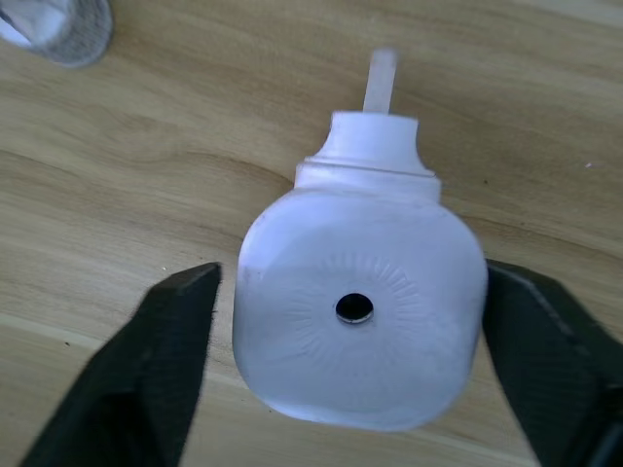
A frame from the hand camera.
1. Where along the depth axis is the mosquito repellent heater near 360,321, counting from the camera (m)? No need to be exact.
0.08 metres.
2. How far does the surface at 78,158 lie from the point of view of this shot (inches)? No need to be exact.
5 inches.
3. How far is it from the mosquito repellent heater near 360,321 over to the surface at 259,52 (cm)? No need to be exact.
8 centimetres.
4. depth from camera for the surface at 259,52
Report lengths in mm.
112 millimetres.
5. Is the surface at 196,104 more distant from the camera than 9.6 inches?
Nope.
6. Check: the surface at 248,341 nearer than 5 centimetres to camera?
Nope.
